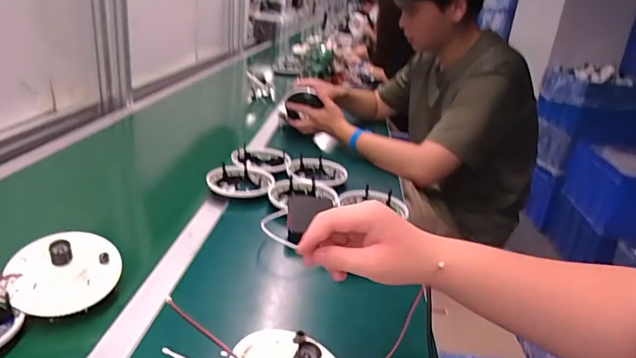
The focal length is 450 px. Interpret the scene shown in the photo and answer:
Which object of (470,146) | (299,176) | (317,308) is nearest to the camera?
(317,308)

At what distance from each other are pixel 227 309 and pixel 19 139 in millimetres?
884

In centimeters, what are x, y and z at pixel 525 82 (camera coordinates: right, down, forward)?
(48.5, -22.5, 105.0)

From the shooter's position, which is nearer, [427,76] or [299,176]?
[299,176]

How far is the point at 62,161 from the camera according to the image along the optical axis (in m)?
1.301

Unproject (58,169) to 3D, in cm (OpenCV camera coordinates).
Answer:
(-75.7, -2.7, 131.0)

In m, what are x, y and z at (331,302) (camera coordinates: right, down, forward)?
(0.019, 0.168, 0.612)

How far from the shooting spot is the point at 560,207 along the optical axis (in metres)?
2.139

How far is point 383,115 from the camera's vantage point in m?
1.487

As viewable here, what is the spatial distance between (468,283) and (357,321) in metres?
0.191

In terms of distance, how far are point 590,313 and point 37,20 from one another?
4.345 feet

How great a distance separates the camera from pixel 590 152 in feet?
6.563

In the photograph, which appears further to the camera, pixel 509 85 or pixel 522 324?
pixel 509 85

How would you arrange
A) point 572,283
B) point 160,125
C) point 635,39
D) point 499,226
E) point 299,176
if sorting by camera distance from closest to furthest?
point 572,283
point 299,176
point 499,226
point 160,125
point 635,39

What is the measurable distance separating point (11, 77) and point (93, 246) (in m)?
0.926

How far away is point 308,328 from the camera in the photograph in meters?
0.571

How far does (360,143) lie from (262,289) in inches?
22.70

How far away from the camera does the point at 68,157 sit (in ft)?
4.271

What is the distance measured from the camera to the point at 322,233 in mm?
429

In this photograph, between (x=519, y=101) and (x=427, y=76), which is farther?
(x=427, y=76)

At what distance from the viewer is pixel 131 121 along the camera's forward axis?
133.3cm

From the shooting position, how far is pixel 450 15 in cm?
111.9

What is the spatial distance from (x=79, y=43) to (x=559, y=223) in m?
2.094
